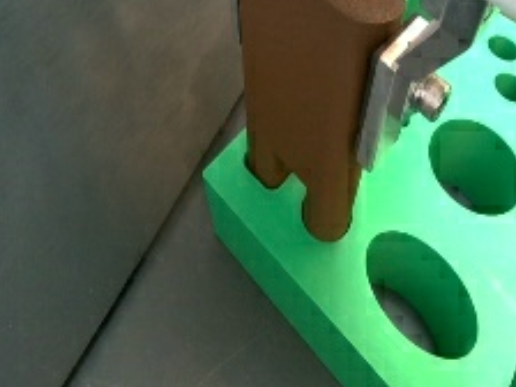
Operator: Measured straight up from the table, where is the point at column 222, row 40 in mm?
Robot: about 32 mm
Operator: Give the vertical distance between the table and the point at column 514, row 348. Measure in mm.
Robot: about 50 mm
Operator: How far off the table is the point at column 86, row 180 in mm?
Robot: about 43 mm
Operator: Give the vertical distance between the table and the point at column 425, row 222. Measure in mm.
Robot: about 50 mm
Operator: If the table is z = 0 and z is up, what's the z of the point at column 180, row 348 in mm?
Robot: about 0 mm
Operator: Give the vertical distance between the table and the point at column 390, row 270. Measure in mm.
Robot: about 21 mm
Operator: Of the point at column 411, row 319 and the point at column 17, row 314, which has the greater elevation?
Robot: the point at column 17, row 314
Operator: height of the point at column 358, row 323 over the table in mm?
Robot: about 51 mm
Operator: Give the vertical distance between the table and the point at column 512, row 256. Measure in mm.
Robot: about 50 mm
